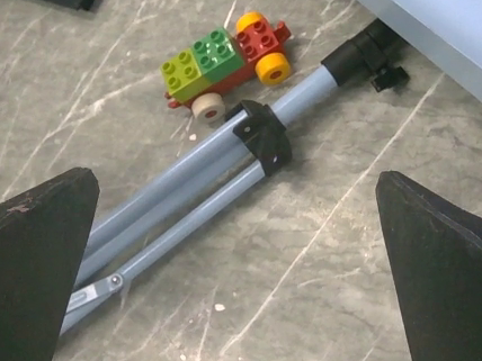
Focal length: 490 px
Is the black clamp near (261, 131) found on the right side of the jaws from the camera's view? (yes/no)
Yes.

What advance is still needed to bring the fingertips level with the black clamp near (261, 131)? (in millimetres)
Something like 139 mm.

